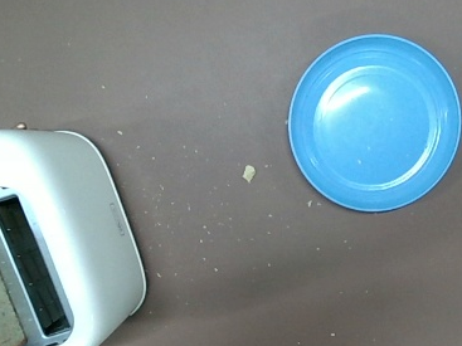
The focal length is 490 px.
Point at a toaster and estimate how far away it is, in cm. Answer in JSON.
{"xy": [38, 189], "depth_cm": 41.9}
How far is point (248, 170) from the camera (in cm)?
58.1
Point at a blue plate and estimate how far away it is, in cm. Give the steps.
Position in the image: (377, 113)
Opposite edges: (374, 34), (374, 210)
Size in pixels = 210 − 34 = 176 px
Actual size ≈ 20.0 cm
Depth = focal length × actual size ÷ size in pixels = 490 × 20.0 ÷ 176 = 55.7 cm
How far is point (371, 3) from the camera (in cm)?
55.9
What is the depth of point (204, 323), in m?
0.606
